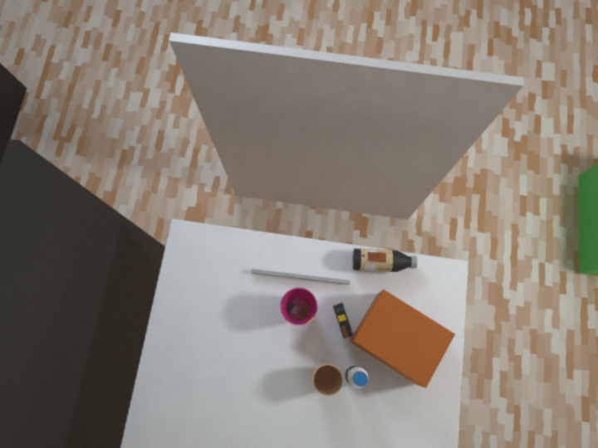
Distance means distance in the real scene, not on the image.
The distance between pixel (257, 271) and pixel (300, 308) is 0.135m.
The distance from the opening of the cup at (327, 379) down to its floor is 0.075m.
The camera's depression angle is 75°.
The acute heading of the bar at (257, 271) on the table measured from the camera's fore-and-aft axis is 83°.
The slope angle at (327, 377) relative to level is 0°.
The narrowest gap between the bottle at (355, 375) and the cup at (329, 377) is 0.010m.
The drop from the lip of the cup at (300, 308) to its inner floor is 0.081m.
